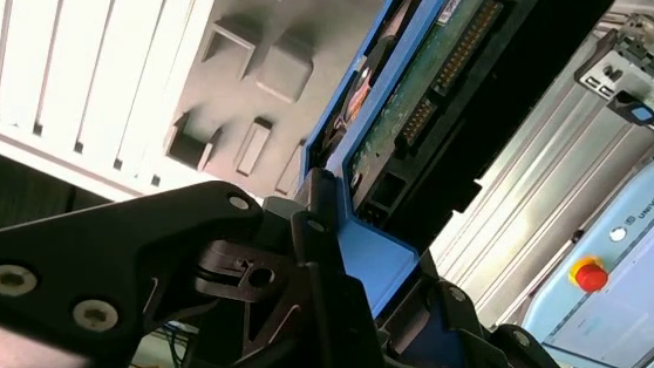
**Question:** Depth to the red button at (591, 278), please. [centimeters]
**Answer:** 47.3 centimeters

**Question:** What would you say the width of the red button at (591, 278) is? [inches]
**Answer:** 1.1 inches

